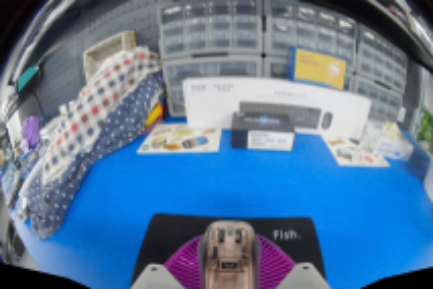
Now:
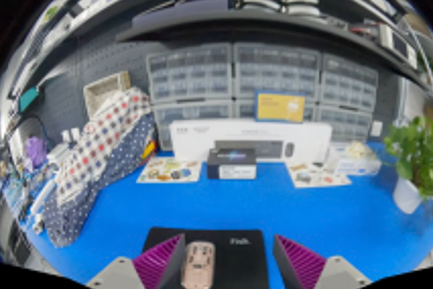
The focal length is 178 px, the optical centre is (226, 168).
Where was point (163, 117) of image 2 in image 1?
[175, 74]
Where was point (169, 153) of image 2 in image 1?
[180, 119]
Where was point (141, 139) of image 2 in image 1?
[145, 100]
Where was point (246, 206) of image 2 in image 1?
[287, 185]
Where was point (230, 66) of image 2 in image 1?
[261, 19]
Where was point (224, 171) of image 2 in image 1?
[254, 139]
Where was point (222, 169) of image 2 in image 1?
[251, 136]
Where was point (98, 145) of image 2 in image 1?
[91, 108]
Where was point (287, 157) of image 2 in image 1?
[324, 129]
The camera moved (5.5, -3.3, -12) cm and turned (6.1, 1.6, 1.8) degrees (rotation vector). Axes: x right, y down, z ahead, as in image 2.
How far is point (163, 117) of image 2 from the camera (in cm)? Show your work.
Match in image 1: (175, 74)
Lens distortion: too large to triangulate
Estimated depth ≈ 59.5 cm
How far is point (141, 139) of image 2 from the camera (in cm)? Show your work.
Match in image 1: (145, 100)
Lens distortion: too large to triangulate
Estimated depth ≈ 57.4 cm
